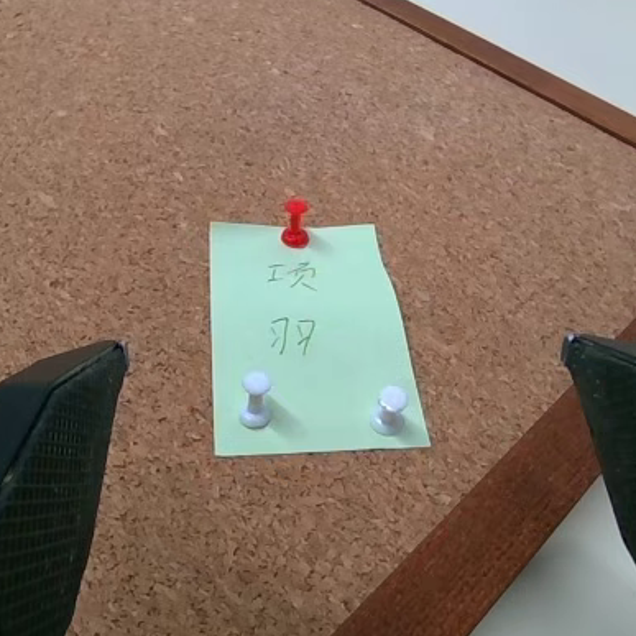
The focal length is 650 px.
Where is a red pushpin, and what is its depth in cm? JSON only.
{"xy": [294, 221], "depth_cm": 18.8}
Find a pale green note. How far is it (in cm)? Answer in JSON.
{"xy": [316, 337], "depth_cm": 16.8}
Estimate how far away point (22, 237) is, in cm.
18.4
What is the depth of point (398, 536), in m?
0.137
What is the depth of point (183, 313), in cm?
17.1
